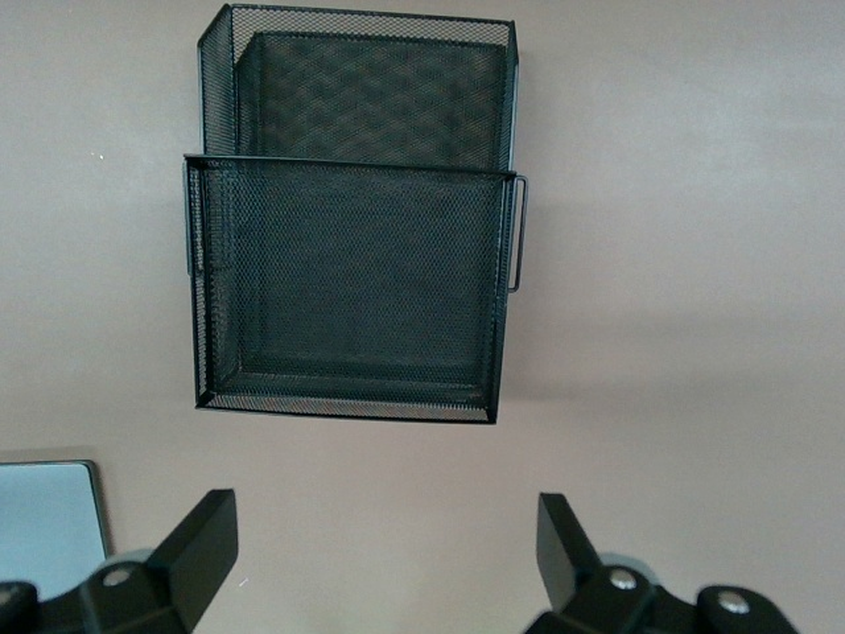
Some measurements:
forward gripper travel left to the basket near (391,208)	0.365 m
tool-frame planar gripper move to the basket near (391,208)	0.020 m to the left and 0.129 m up
